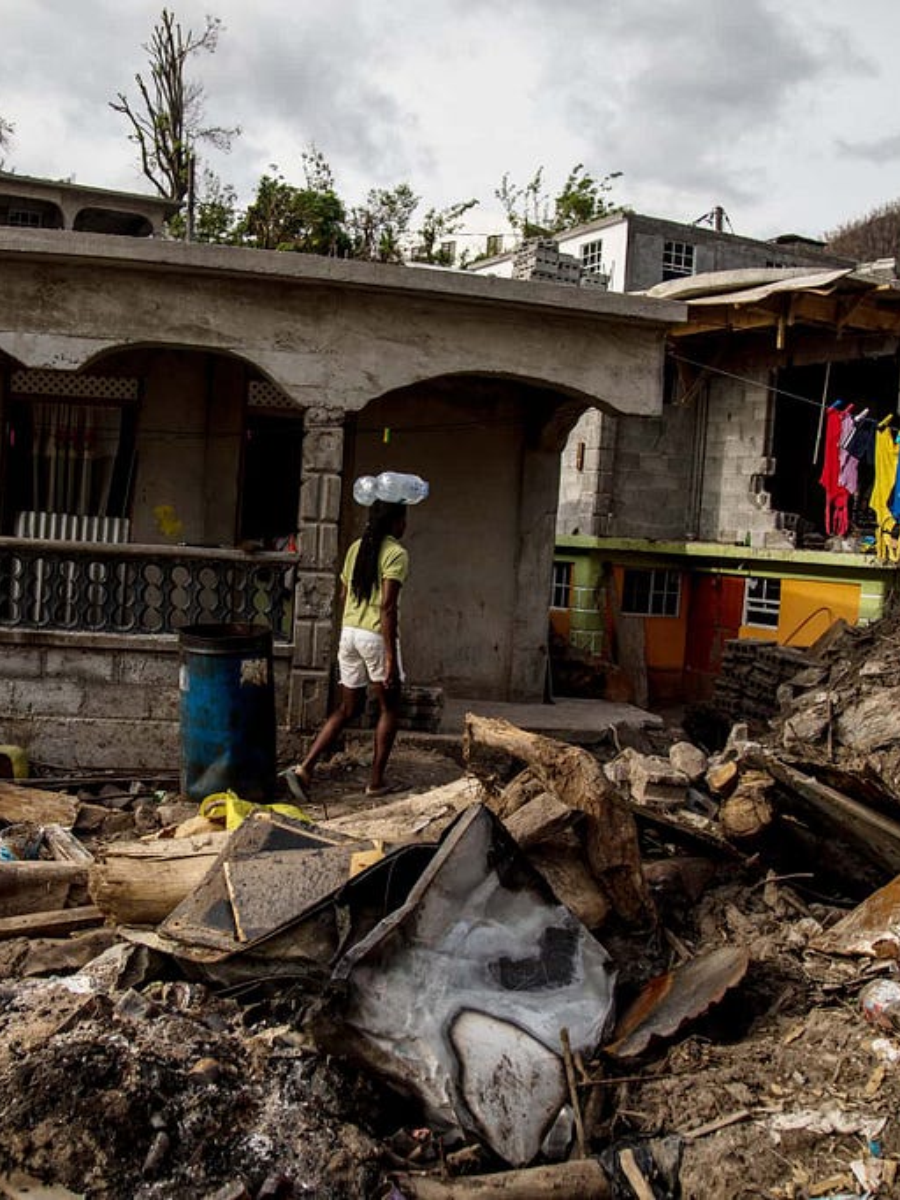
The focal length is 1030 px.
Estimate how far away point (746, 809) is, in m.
5.383
